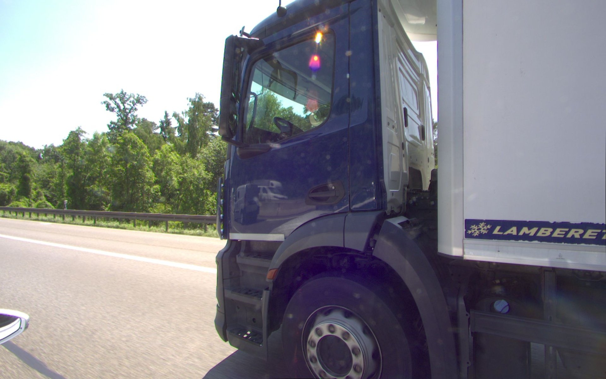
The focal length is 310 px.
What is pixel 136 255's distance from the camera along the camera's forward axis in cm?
809

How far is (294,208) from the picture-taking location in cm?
227

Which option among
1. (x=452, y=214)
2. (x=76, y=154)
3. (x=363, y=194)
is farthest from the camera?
(x=76, y=154)

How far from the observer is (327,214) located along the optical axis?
2132 millimetres

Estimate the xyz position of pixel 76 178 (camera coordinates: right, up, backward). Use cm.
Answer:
(-2920, 203, -3984)

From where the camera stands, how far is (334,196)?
208cm

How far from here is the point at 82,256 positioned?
26.3 feet

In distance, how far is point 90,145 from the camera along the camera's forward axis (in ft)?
114

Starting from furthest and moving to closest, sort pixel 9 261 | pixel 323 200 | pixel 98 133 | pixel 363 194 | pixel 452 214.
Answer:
pixel 98 133 > pixel 9 261 > pixel 452 214 > pixel 323 200 > pixel 363 194

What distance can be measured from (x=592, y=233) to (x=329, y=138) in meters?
1.44

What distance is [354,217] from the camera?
207cm

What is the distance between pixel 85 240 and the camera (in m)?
10.9

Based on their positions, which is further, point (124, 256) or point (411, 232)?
point (124, 256)

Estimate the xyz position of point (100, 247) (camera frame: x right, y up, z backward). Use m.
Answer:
(-6.12, -1.52, -9.33)

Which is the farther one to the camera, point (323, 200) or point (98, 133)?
point (98, 133)

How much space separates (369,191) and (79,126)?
159 ft

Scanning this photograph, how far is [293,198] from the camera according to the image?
230 centimetres

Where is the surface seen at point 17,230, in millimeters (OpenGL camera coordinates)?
(-13092, -1548, -14185)

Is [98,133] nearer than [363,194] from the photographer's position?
No

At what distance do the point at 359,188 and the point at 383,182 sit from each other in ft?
0.53

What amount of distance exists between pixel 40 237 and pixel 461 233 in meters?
14.6

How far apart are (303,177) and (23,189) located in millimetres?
67788

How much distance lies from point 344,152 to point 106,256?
820cm
